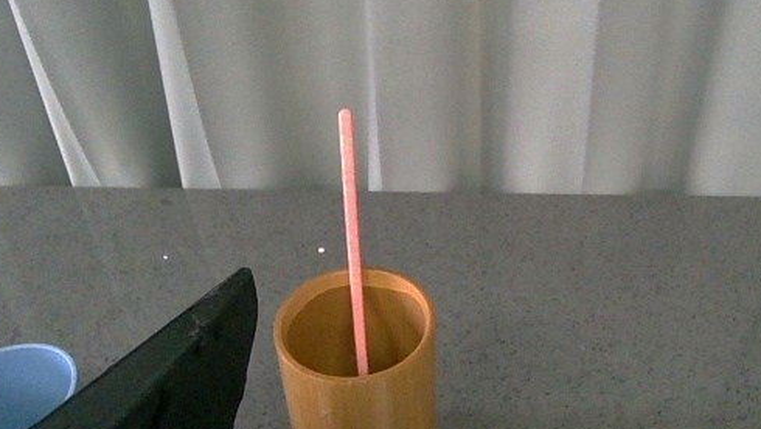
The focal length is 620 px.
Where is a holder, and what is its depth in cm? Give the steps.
Pixel: (356, 408)
Edge pixels: (284, 392), (433, 389)
Size in the image = √((433 - 284)² + (392 - 389)²) = 149 px
Physical size ≈ 7.4 cm
Depth = focal length × physical size / size in the image = 620 × 7.4 / 149 = 30.8 cm
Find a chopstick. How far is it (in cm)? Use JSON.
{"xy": [353, 233], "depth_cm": 33.2}
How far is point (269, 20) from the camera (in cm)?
57.8
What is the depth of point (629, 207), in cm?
62.1
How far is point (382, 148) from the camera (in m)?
0.624
